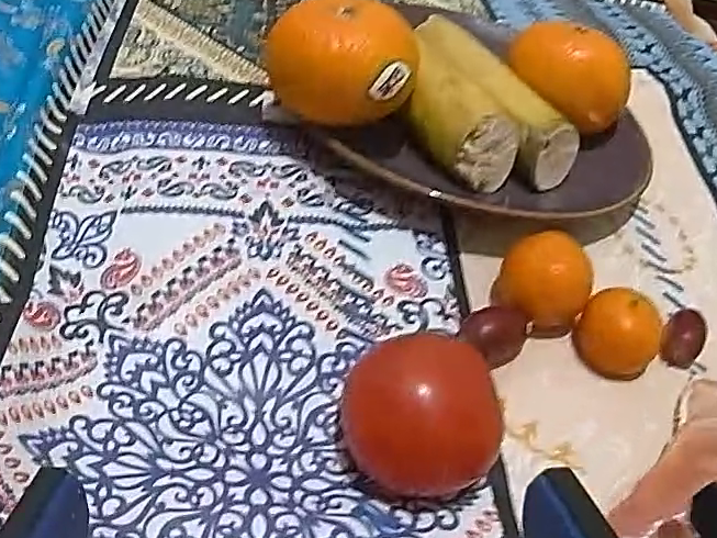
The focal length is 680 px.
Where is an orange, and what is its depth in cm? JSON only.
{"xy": [339, 58], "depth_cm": 25.1}
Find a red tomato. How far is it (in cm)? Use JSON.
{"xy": [418, 401], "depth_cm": 18.3}
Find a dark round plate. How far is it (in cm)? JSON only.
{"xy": [614, 163], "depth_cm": 31.2}
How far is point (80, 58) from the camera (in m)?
0.313
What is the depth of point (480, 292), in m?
0.265
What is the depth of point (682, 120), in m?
0.360
